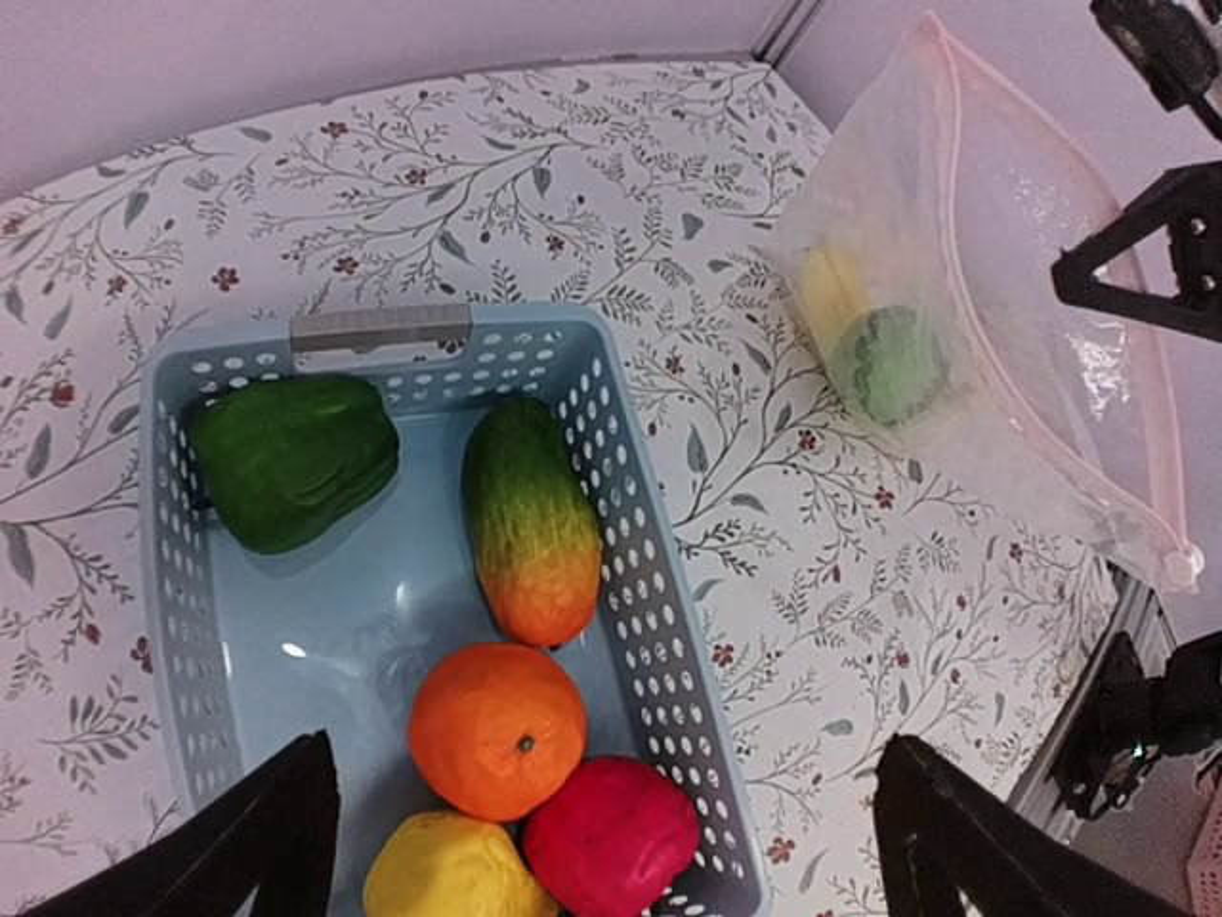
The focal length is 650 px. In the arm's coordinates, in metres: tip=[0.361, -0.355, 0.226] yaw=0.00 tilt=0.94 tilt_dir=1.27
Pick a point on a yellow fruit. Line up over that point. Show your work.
Yellow fruit: at (447, 864)
Spot straight below the gripper: (458, 748)
Error right in the picture ≈ -0.003 m
Error up in the picture ≈ -0.047 m
Picture right, in the arm's axes = (cos(yaw), sin(yaw)) = (cos(0.00), sin(0.00)) = (1.000, 0.000)
Picture up, in the arm's axes = (-sin(yaw), cos(yaw)) = (0.000, 1.000)
Move = error right × picture right + error up × picture up = -0.003 × (1.000, 0.000) + (-0.047) × (0.000, 1.000) = (-0.003, -0.047) m
New position = tip + move = (0.361, -0.355) + (-0.003, -0.047) = (0.358, -0.402) m
Length of the move = √((-0.003)² + (-0.047)²) = 0.047 m
Lined up already (within 0.02 m)? 0.047 ≥ 0.02, so no
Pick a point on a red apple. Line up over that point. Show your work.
Red apple: at (613, 839)
Spot straight below the gripper: (458, 748)
Error right in the picture ≈ 0.060 m
Error up in the picture ≈ -0.036 m
Picture right, in the arm's axes = (cos(yaw), sin(yaw)) = (cos(0.00), sin(0.00)) = (1.000, 0.000)
Picture up, in the arm's axes = (-sin(yaw), cos(yaw)) = (0.000, 1.000)
Move = error right × picture right + error up × picture up = 0.060 × (1.000, 0.000) + (-0.036) × (0.000, 1.000) = (0.060, -0.036) m
New position = tip + move = (0.361, -0.355) + (0.060, -0.036) = (0.421, -0.391) m
Length of the move = √(0.060² + (-0.036)²) = 0.070 m
Lined up already (within 0.02 m)? 0.070 ≥ 0.02, so no
